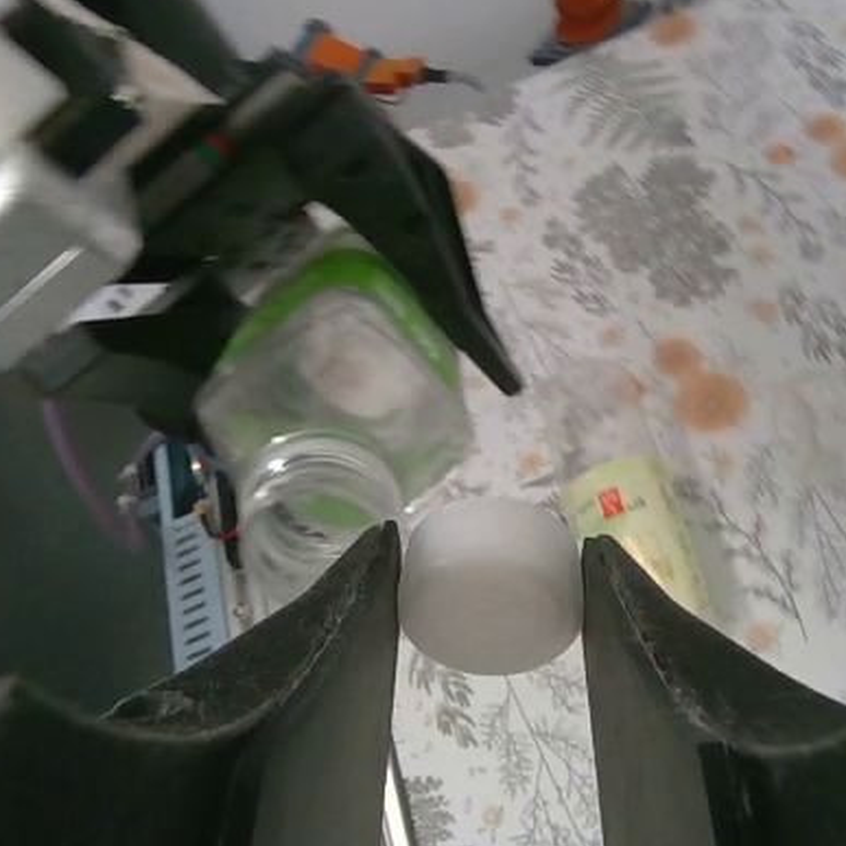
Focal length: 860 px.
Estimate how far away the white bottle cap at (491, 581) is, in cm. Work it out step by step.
Actual span ~ 3.1 cm
Edges: (491, 497), (491, 674)
Span in pixels = 674 - 497 = 177 px
Depth = focal length * actual span / span in pixels = 860 * 3.1 / 177 = 15.1 cm
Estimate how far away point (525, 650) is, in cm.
14.4
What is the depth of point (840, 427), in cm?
52.1
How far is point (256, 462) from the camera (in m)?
0.179
